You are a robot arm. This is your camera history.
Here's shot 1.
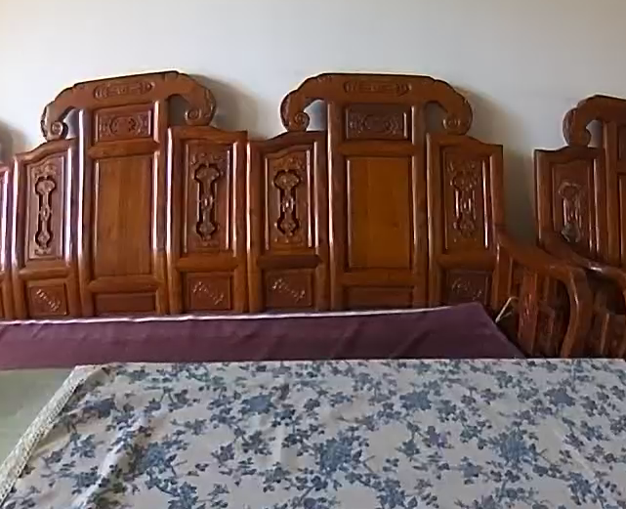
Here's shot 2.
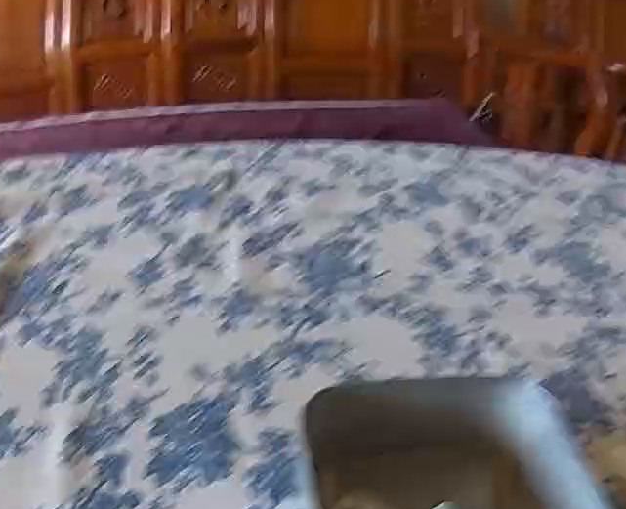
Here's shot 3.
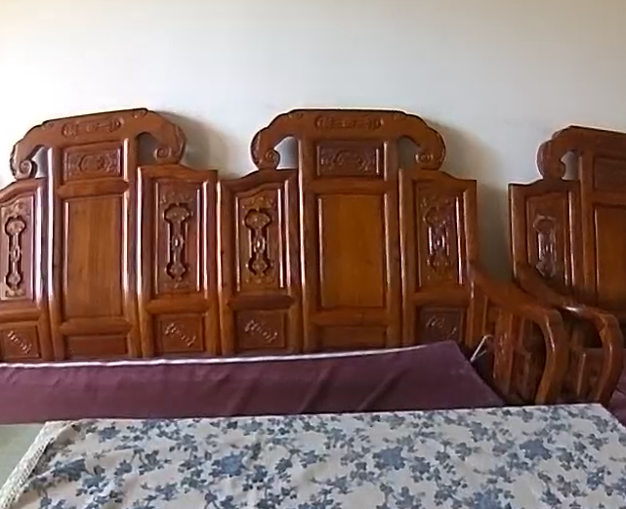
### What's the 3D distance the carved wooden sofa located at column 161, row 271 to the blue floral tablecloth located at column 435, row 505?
Approx. 1.10 meters.

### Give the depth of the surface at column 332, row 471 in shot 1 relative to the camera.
Approx. 0.68 meters.

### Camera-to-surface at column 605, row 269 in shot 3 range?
Approx. 1.64 meters.

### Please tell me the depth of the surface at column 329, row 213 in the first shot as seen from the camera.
Approx. 1.64 meters.

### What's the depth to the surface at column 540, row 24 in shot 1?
Approx. 1.62 meters.

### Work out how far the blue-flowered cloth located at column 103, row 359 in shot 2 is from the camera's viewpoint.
Approx. 0.36 meters.

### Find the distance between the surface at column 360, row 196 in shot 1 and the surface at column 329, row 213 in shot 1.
Approx. 0.10 meters.

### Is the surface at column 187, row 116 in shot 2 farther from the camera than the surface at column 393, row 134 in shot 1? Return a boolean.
False

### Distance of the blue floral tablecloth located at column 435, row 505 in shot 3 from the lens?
Approx. 0.70 meters.

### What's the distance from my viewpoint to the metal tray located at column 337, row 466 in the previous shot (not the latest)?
Approx. 0.29 meters.

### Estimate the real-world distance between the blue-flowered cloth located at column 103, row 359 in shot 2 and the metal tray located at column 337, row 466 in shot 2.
Approx. 0.17 meters.

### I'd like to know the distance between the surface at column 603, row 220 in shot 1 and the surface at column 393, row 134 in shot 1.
Approx. 0.66 meters.

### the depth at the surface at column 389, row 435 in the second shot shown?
Approx. 0.29 meters.

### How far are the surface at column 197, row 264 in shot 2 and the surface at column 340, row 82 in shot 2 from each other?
Approx. 0.97 meters.

